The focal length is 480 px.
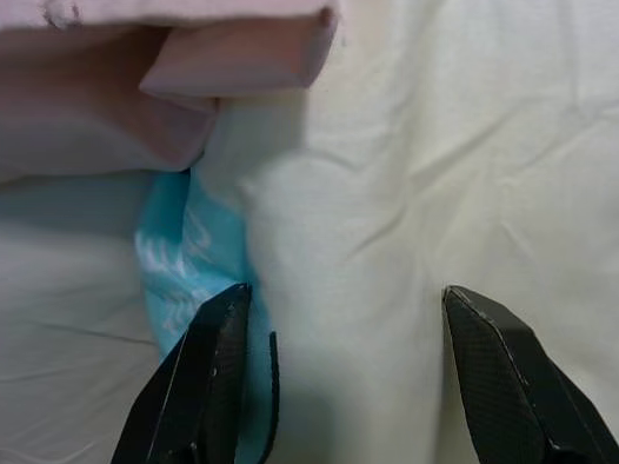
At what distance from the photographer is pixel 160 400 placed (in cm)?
7.4

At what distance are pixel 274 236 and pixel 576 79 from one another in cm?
8.4

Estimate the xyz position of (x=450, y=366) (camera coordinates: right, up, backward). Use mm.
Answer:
(33, -31, -108)

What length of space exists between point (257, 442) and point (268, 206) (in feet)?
0.17

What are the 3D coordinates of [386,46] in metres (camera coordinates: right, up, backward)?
(0.016, 0.038, -0.096)

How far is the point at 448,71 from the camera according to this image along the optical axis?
0.11m

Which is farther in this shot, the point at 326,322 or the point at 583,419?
the point at 326,322

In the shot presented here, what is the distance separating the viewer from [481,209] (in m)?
0.12

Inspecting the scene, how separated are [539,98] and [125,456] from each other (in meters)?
0.12

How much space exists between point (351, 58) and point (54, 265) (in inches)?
4.58

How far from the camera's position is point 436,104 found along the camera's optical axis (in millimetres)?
105

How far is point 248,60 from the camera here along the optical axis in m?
0.07

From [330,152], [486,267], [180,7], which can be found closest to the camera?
[180,7]

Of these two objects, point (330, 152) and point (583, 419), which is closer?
point (583, 419)

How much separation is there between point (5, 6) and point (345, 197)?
2.42 inches

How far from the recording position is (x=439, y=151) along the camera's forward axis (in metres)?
0.11

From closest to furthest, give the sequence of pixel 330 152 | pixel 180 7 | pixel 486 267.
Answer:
1. pixel 180 7
2. pixel 330 152
3. pixel 486 267

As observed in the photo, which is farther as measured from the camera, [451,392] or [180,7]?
[451,392]

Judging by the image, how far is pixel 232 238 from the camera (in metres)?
0.10

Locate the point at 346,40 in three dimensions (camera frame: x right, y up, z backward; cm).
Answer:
(0.7, 3.8, -9.2)

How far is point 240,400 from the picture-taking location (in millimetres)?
92

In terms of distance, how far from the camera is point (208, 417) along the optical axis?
0.07 meters

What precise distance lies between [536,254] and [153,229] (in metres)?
0.10
